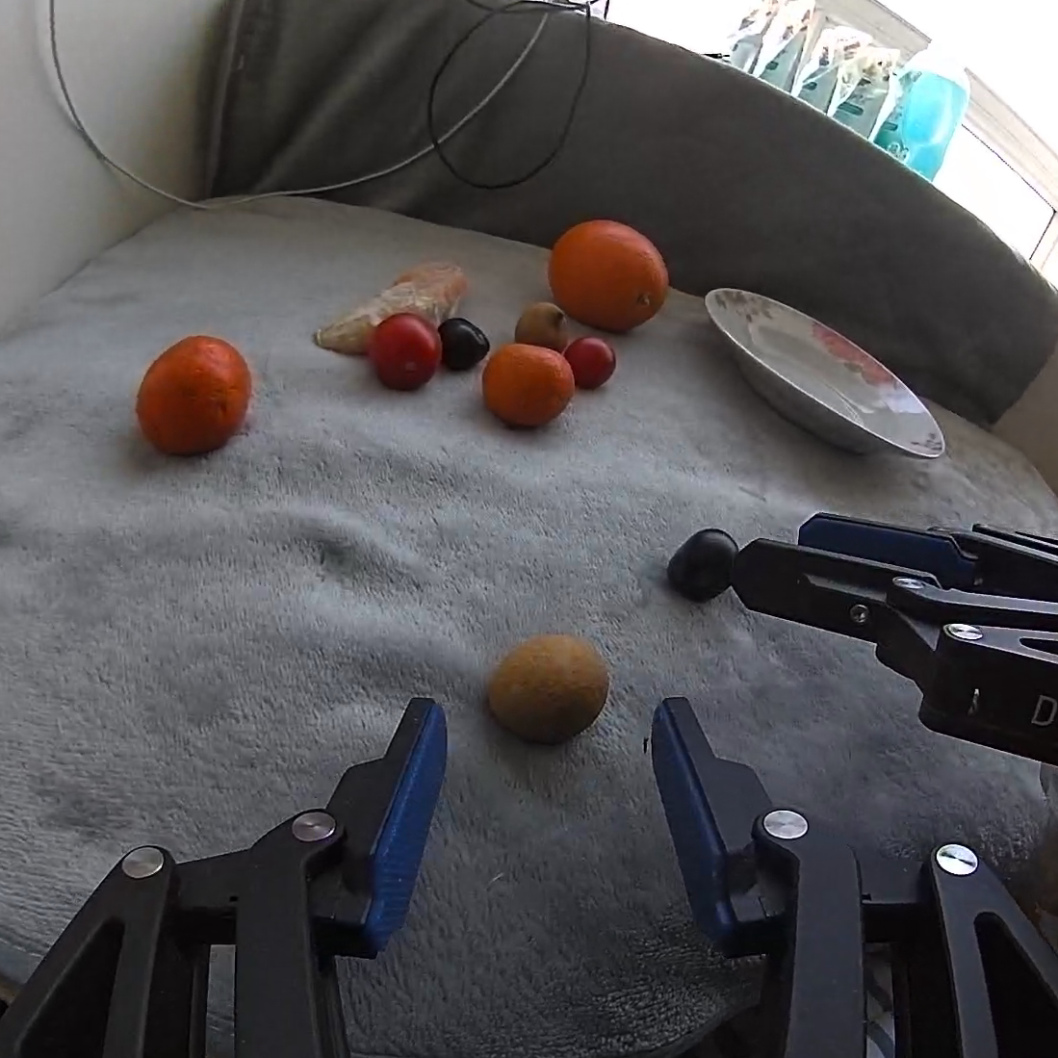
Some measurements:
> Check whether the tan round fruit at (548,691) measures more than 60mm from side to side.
no
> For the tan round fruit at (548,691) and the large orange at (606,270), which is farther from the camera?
large orange
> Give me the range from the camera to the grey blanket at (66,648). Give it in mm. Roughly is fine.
106
